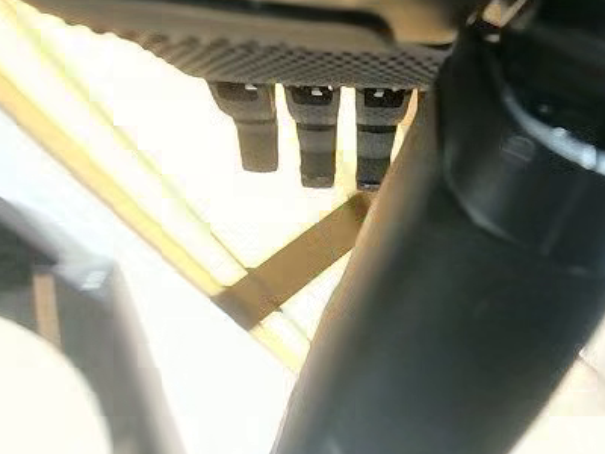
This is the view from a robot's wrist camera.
Looking at this photo, what's the depth of the spot at (324, 373)? [cm]
Roughly 7.6cm from the viewpoint.
What's the 3D distance the spot at (322, 76) to the spot at (322, 74)? [cm]
Best guess: 0.1cm.
What distance separates the spot at (434, 441) from the camera? [cm]
Its depth is about 7.0cm.
Can you tell if the spot at (322, 74) is more than 10cm away from the camera? Write 1 for yes and 0 for no.
0
Which is farther out, the spot at (322, 76) or the spot at (490, 31)?
The spot at (322, 76) is deeper.
Find the distance between the spot at (436, 64) and the camera. [cm]
Close to 6.7cm.
